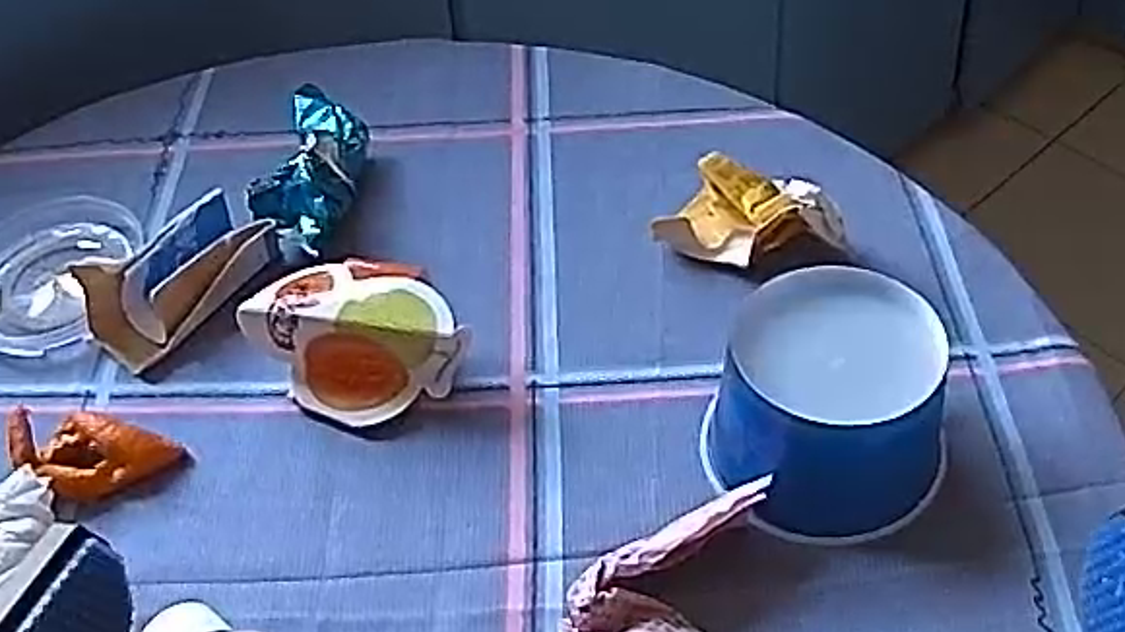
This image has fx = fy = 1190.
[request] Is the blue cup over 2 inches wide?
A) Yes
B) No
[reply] A)
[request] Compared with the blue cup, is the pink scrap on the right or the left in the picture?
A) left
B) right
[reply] A)
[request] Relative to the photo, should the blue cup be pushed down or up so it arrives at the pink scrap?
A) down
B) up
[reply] A)
